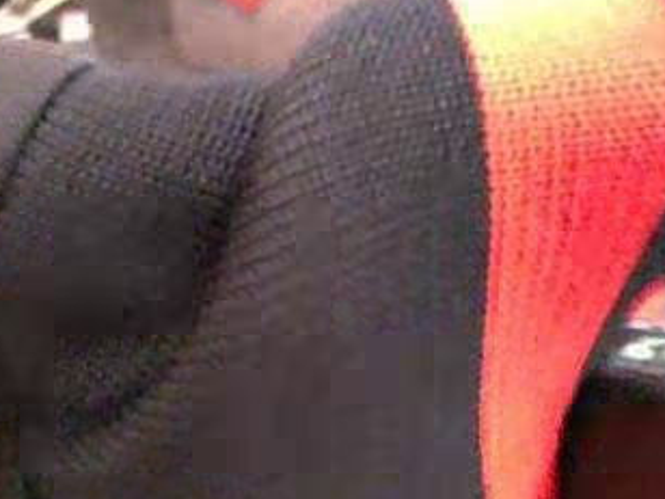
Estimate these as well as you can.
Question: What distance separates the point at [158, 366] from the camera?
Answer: 67 millimetres

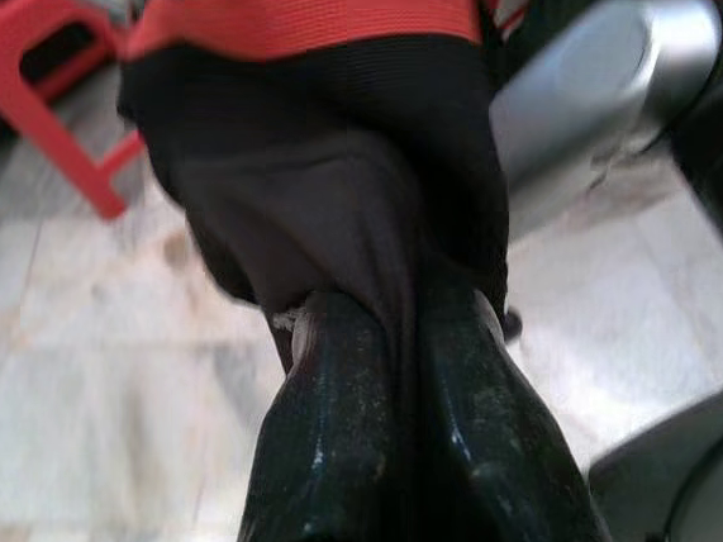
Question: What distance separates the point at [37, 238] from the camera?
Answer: 1092 millimetres

